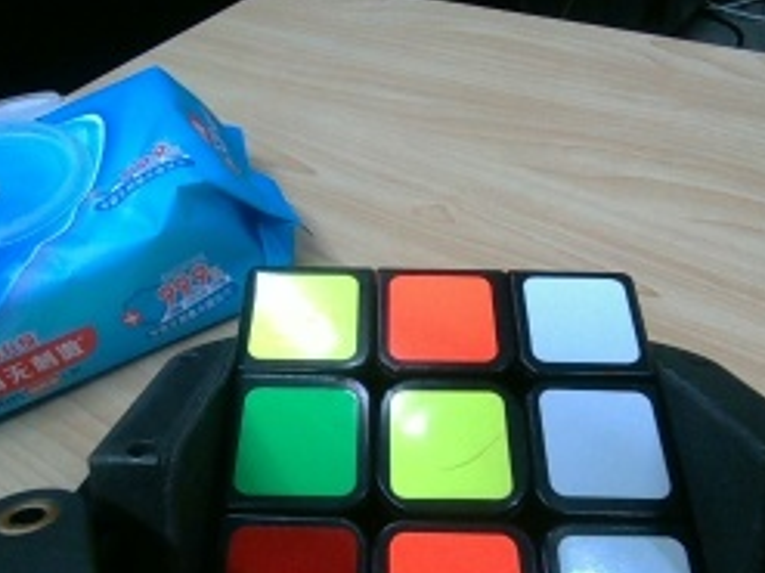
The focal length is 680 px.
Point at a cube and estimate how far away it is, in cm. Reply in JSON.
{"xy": [456, 484], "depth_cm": 7.1}
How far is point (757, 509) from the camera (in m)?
0.060
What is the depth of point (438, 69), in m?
0.392
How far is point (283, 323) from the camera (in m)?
0.082
